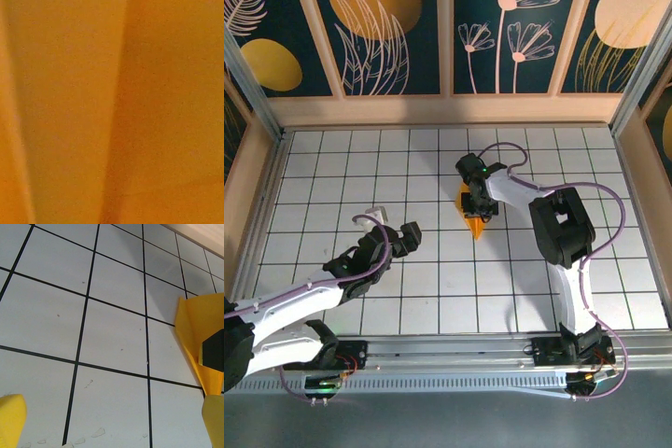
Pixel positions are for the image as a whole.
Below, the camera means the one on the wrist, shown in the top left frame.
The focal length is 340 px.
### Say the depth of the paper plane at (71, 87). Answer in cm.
8 cm

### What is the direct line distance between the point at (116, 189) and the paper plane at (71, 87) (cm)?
3 cm

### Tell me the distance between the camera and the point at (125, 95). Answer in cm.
8 cm

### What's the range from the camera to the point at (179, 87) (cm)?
8 cm

